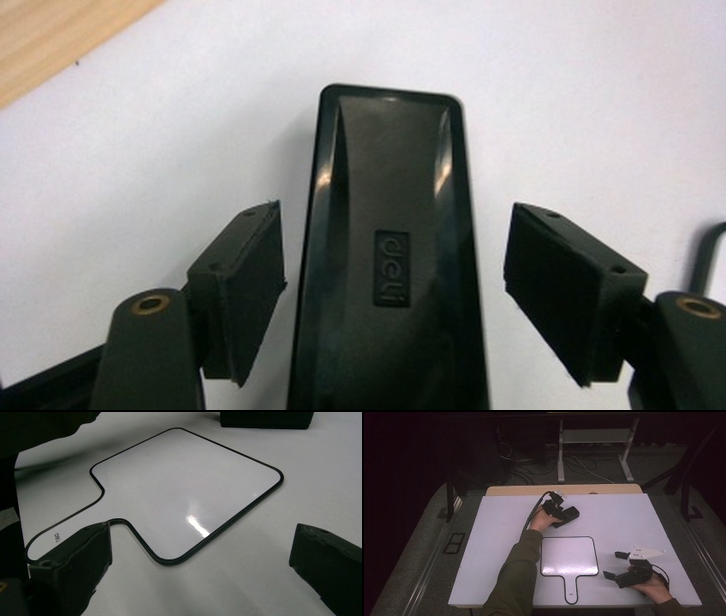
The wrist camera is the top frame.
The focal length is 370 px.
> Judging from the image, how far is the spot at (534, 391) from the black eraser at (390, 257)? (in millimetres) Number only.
76
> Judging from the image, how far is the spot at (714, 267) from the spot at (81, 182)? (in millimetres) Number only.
248
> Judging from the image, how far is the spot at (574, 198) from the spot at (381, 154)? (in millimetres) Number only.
100
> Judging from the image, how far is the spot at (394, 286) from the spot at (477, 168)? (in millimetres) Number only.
86
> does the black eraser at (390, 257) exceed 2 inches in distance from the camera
yes
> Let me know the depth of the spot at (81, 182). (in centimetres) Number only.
13.8
